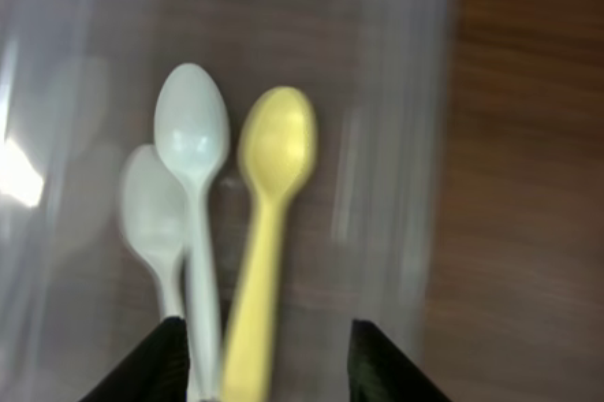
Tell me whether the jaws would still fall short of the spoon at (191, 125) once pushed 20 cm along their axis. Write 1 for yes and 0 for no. 0
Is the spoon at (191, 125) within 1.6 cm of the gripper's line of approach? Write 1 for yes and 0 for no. 0
